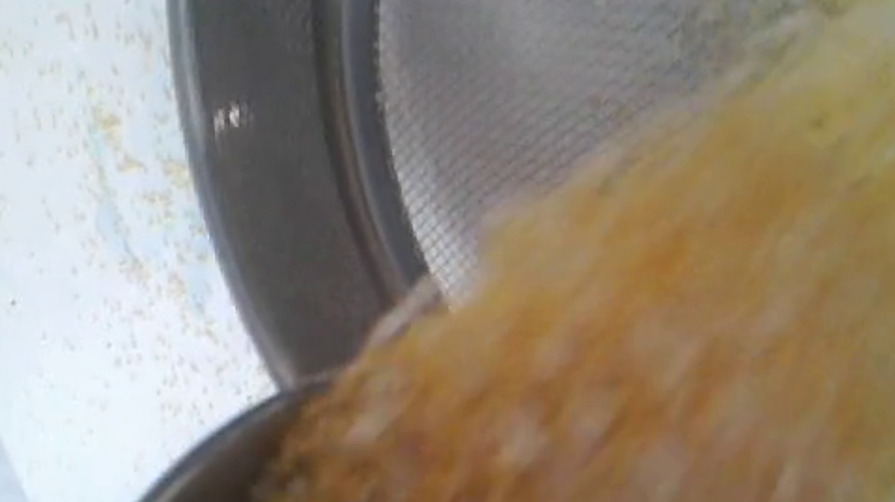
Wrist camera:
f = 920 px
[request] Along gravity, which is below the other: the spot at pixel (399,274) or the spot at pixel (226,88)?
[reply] spot at pixel (399,274)
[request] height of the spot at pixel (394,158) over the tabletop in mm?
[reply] 16
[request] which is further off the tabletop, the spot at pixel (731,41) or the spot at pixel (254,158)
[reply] spot at pixel (254,158)
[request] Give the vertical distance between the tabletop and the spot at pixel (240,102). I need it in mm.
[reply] 49
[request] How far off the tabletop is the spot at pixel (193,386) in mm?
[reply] 0
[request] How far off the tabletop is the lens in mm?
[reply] 174
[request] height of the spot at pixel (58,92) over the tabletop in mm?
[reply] 0
